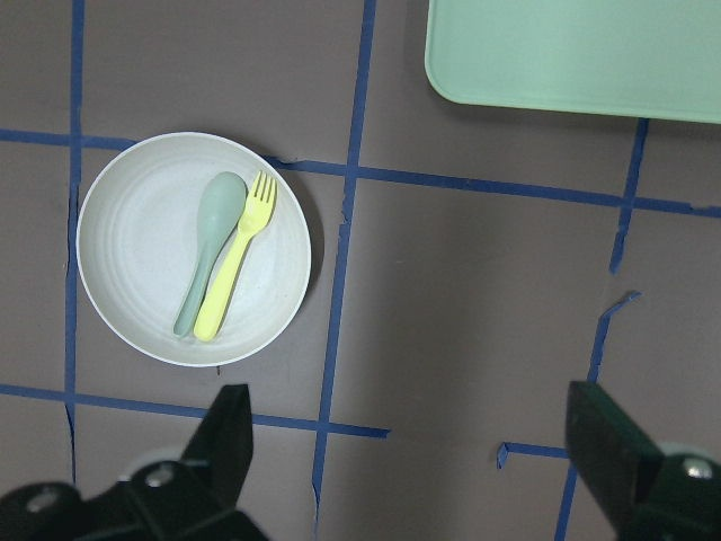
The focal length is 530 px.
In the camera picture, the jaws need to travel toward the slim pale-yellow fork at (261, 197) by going up.
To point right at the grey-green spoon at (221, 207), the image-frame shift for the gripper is up.
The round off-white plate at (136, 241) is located 37.8 centimeters from the end effector's fingertips.
